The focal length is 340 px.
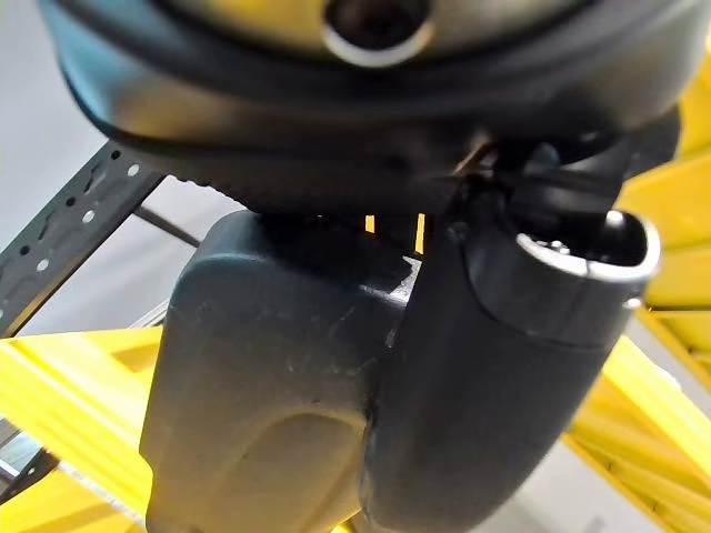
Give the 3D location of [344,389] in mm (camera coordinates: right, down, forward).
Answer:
(-7, 30, 94)

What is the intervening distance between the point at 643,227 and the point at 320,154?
6.7 centimetres

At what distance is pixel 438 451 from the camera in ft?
0.276

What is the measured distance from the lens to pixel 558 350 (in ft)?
0.227

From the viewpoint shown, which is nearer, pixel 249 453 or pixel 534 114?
pixel 534 114

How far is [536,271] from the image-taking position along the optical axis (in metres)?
0.063

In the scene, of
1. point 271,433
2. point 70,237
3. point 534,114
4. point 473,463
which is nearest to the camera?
point 534,114

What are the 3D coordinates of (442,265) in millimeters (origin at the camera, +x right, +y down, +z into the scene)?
(16, -3, 74)

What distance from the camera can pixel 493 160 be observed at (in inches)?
2.49

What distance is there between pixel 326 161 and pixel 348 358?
0.052m

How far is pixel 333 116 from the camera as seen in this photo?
0.176ft

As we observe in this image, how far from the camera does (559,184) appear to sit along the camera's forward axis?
0.061 meters

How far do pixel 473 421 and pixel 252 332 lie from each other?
0.061 metres

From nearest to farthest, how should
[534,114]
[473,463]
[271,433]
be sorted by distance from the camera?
[534,114] < [473,463] < [271,433]

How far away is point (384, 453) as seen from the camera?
0.305ft

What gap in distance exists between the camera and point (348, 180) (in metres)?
0.068

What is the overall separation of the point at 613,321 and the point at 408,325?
0.140 feet

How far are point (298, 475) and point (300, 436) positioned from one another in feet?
0.054

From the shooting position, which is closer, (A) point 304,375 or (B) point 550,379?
(B) point 550,379

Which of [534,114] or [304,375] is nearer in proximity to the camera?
[534,114]

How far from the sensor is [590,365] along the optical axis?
72 mm

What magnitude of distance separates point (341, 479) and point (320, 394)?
3.6 centimetres

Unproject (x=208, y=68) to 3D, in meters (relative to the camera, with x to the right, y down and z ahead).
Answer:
(-0.022, -0.030, 0.047)
